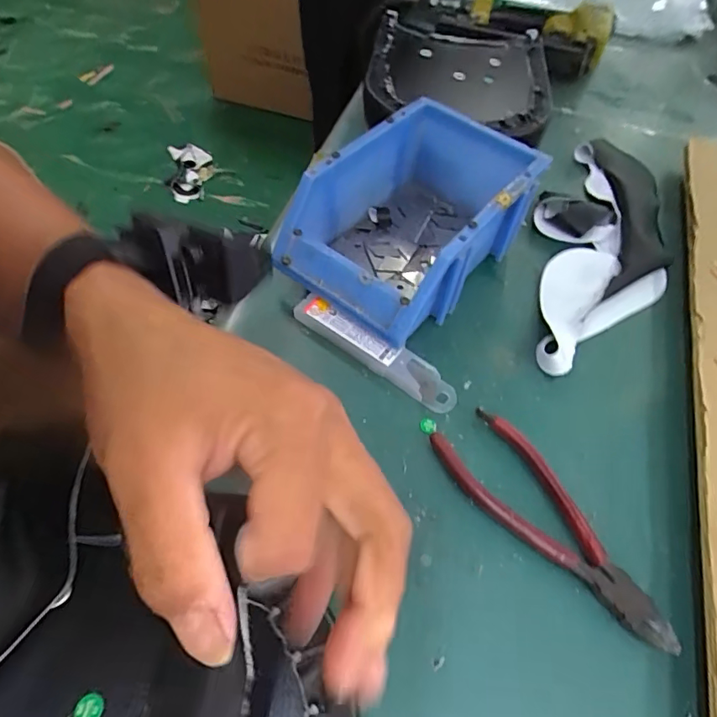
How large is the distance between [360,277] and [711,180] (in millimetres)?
378

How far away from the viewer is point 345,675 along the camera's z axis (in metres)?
0.14

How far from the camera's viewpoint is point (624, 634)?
257 mm

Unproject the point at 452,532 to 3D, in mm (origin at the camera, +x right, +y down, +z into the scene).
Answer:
(54, 100, 288)

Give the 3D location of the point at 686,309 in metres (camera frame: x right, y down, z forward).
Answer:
(0.248, -0.037, 0.378)

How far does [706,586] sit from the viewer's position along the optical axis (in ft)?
0.85

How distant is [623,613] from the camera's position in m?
0.26

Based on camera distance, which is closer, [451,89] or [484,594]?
[484,594]

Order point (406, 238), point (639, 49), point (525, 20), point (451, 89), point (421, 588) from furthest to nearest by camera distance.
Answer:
point (639, 49)
point (525, 20)
point (451, 89)
point (406, 238)
point (421, 588)

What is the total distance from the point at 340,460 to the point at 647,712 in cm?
21.5

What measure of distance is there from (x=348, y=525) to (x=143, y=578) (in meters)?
0.06

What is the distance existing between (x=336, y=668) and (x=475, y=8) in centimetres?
74.0

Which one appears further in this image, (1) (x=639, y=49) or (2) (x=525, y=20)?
(1) (x=639, y=49)

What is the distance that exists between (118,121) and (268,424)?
1.94 m

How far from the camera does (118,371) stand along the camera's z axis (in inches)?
5.84

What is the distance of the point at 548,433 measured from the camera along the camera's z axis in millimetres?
324

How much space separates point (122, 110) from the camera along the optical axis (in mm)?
1705

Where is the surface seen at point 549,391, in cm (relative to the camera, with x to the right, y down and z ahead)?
(13.1, 2.3, 34.4)

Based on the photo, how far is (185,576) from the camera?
0.13 m

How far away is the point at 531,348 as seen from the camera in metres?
0.36

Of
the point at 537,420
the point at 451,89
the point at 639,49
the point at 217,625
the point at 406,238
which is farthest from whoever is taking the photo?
the point at 639,49

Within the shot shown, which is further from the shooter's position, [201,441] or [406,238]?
[406,238]
